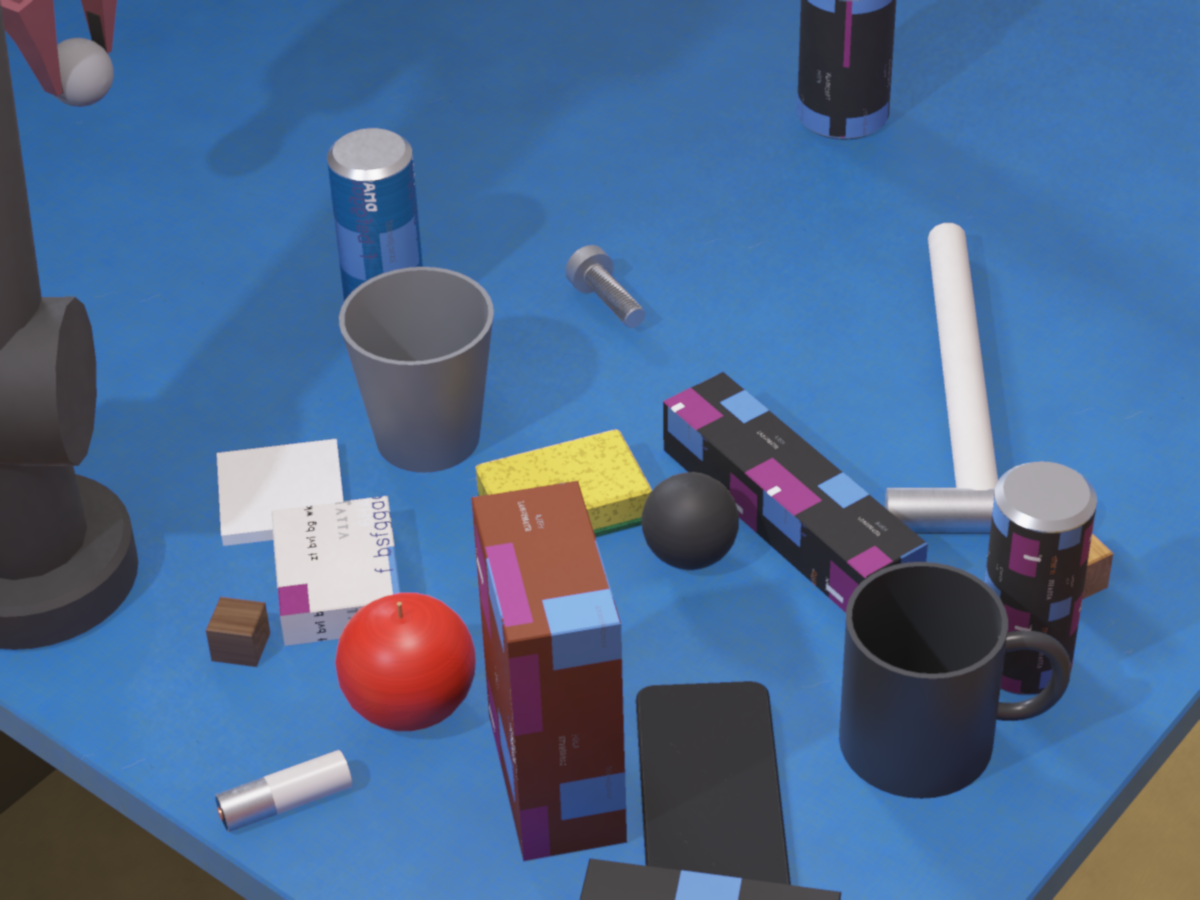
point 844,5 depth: 1.70m
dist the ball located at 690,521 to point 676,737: 0.13m
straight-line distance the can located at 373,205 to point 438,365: 0.14m
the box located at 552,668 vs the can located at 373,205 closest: the box
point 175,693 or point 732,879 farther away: point 175,693
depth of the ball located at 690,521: 1.42m
